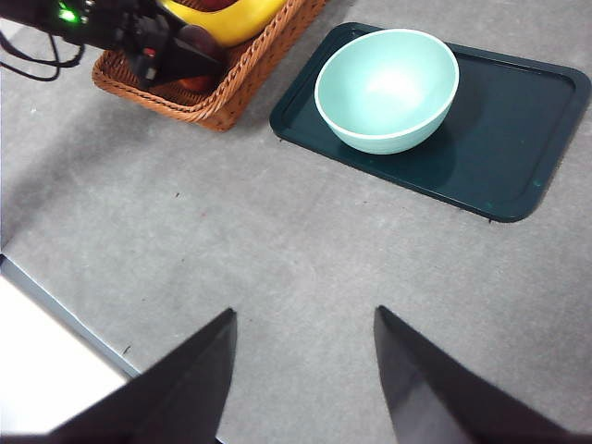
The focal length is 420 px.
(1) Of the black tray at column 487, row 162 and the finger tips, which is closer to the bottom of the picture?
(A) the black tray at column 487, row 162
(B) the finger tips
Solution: B
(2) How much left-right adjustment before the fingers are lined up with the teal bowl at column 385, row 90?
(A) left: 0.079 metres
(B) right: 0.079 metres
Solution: B
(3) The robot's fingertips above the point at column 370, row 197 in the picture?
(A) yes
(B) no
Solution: B
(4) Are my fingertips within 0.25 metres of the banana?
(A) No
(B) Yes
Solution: A
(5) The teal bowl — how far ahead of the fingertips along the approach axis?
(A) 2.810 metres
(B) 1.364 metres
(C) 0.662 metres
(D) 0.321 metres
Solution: D
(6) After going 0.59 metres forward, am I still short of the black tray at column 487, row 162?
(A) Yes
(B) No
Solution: B
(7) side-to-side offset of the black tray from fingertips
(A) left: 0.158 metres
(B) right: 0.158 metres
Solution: B
